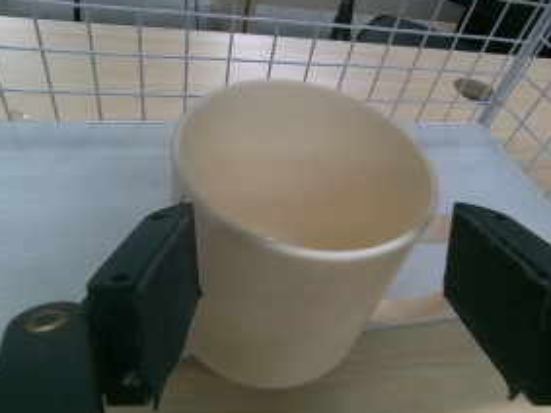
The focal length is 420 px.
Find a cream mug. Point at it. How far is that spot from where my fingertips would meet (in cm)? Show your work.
Where the fingertips would meet: pixel (316, 234), depth ≈ 11.4 cm
Cream mug: pixel (304, 176), depth ≈ 18.3 cm
Ahead = object depth − fingertip depth = 18.3 − 11.4 = 6.9 cm
Right of the fingertips ≈ 0.1 cm
Down from the fingertips ≈ -2.1 cm
Total distance = √(ahead² + right² + down²) = √(6.9² + 0.1² + (-2.1)²) = 7.2 cm
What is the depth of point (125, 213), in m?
0.217
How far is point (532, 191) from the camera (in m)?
0.299
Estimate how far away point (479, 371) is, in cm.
21.1
